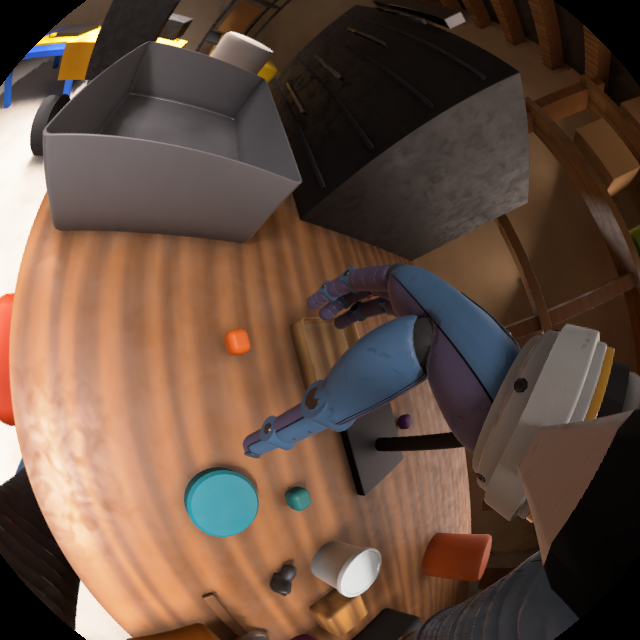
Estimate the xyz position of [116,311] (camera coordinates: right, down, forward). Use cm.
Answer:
(-23.6, -1.0, 20.6)

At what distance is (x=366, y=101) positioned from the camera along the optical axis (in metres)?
0.341

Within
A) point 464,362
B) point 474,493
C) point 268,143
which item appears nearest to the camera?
point 464,362

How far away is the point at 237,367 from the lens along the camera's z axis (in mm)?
297

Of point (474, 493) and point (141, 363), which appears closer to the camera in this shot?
point (141, 363)

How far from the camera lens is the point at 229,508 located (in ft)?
0.649

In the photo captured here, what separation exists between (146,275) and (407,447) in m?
0.471

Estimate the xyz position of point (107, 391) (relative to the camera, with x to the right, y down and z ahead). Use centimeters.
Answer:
(-22.6, 7.6, 17.5)

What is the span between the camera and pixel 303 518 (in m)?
0.269

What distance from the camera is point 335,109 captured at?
1.310ft

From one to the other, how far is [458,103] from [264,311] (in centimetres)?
47.4

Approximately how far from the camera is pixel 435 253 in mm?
1476

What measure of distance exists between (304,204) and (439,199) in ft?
1.142

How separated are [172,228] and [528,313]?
1.653m

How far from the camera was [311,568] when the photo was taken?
0.753 ft

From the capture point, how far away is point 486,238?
3.963 ft

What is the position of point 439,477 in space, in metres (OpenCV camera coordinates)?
(0.372, 0.490, 0.565)

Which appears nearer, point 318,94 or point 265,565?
point 265,565

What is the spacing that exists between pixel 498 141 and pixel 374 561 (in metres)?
0.807

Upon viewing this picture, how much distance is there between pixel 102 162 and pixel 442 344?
0.995 ft

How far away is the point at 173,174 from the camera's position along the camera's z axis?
0.613 ft

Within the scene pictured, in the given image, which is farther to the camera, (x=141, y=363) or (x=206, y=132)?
(x=206, y=132)

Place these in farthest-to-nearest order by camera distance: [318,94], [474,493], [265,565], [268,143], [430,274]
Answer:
[474,493]
[318,94]
[268,143]
[265,565]
[430,274]
